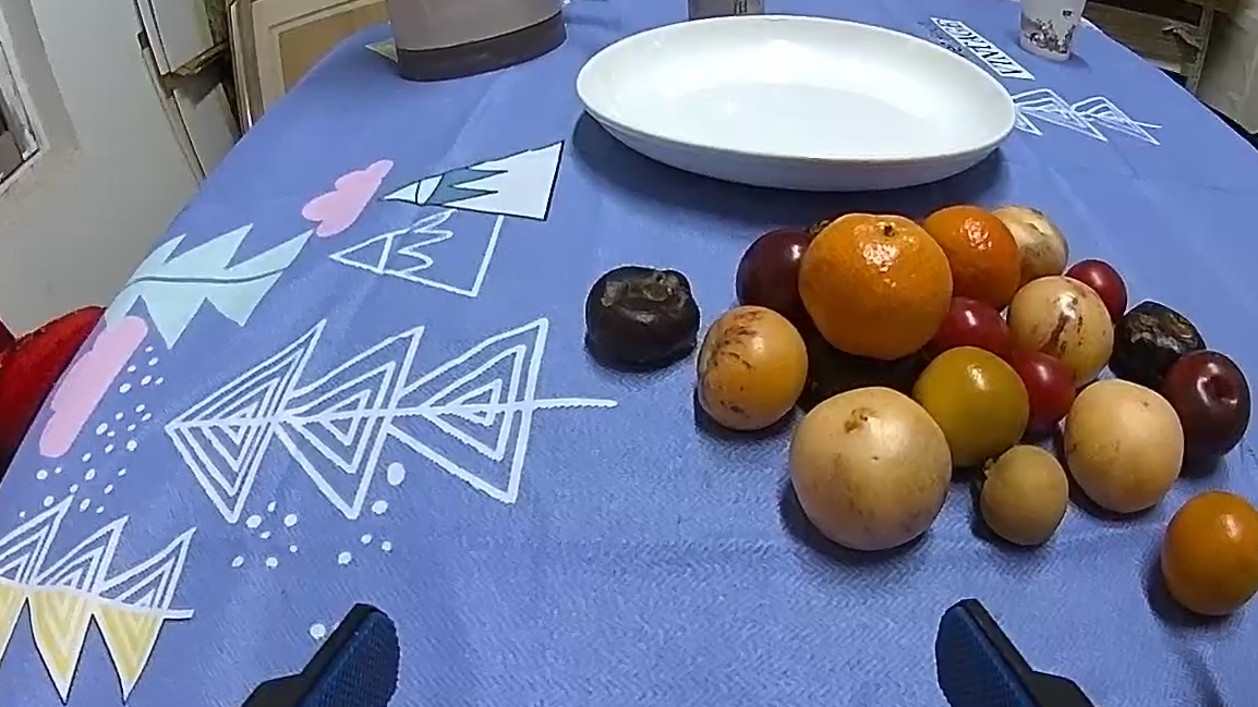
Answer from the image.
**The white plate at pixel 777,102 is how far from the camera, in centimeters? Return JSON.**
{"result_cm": 38.3}

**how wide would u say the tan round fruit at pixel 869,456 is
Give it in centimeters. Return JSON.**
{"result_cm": 4.3}

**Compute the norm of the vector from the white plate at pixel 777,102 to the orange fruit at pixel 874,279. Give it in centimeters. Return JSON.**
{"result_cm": 25.7}

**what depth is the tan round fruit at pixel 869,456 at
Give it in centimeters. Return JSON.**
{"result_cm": 16.5}

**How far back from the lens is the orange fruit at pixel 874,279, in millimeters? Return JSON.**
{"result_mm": 181}

